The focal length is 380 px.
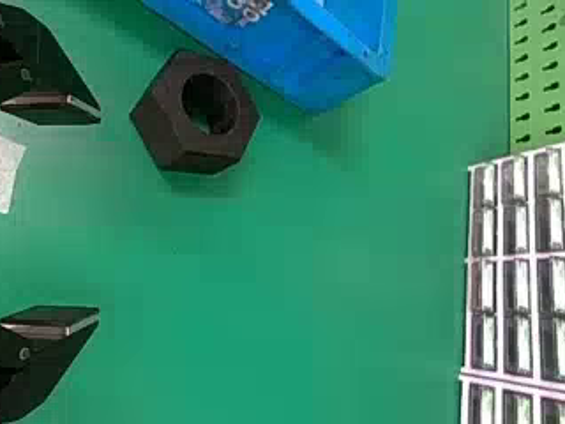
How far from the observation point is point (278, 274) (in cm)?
37.1

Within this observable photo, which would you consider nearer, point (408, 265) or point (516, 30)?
point (408, 265)

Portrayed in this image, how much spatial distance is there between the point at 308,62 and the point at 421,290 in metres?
0.332

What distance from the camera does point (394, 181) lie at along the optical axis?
0.517 m

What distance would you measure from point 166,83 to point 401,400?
431 mm

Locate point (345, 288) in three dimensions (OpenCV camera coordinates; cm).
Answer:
(6.9, 8.6, 42.7)

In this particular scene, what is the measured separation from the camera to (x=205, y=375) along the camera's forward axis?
308 millimetres

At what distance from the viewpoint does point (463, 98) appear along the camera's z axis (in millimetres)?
686

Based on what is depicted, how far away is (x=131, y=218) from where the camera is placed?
291 mm

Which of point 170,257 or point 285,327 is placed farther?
point 285,327

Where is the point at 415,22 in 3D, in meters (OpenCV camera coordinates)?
(0.215, -0.307, 0.625)

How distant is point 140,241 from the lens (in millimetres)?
293

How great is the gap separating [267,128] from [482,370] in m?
0.433

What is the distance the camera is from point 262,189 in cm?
37.5

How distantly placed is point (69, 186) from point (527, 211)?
57.5 centimetres

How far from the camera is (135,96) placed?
0.309m

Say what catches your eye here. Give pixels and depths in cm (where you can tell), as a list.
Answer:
- nut [196, 115]
- blue bin [313, 52]: 34.9 cm

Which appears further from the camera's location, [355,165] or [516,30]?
[516,30]
